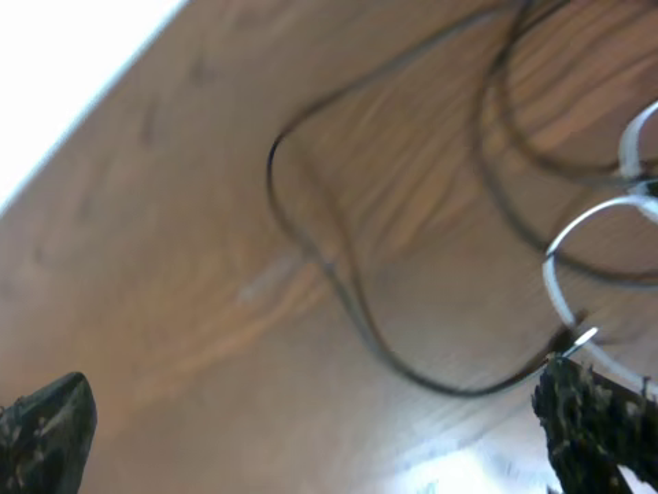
Can you measure the surface at (198, 126) to the surface at (207, 284), in cm? Answer in JSON. -> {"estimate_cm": 17.0}
How far from the camera would you say the surface at (495, 232) is, in cm? Answer in JSON. -> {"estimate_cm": 36.1}
Compute the norm of the vector from the surface at (370, 342) to the surface at (568, 40). In cm, please. Answer in JSON. -> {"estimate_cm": 28.5}
Which one is less deep in the scene, the surface at (568, 40) or the surface at (30, 33)? Answer in JSON. -> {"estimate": "surface at (568, 40)"}
Which is the closer of the two, the surface at (370, 342) or the surface at (207, 284)? Answer in JSON. -> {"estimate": "surface at (370, 342)"}
What's the range from the camera to the surface at (331, 305), in cm? Answer in JSON. -> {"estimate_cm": 41.5}
Estimate how far from the lens the surface at (198, 126) is. In cm, please. Answer in JSON. -> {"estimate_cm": 47.0}
